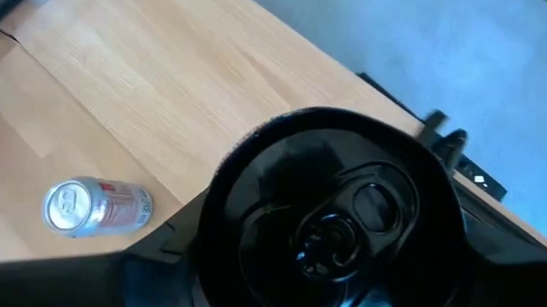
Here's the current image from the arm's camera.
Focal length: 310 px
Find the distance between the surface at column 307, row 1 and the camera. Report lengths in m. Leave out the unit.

1.260

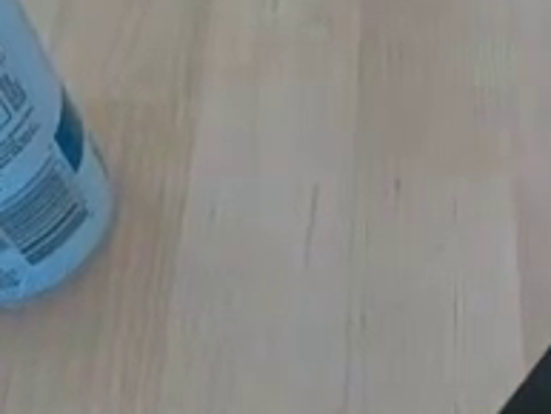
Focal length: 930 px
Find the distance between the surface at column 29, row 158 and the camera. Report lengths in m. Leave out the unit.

0.228

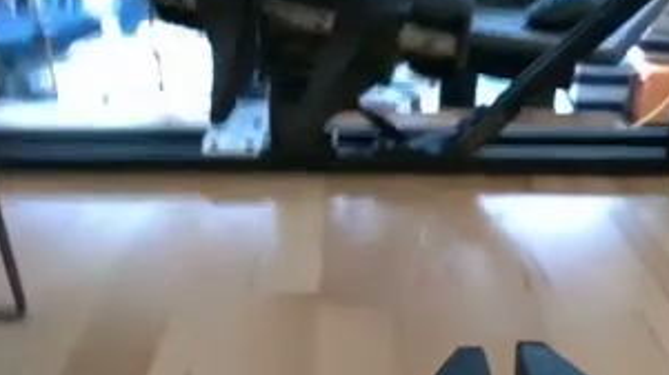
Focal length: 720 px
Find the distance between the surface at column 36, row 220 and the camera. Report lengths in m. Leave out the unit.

0.573

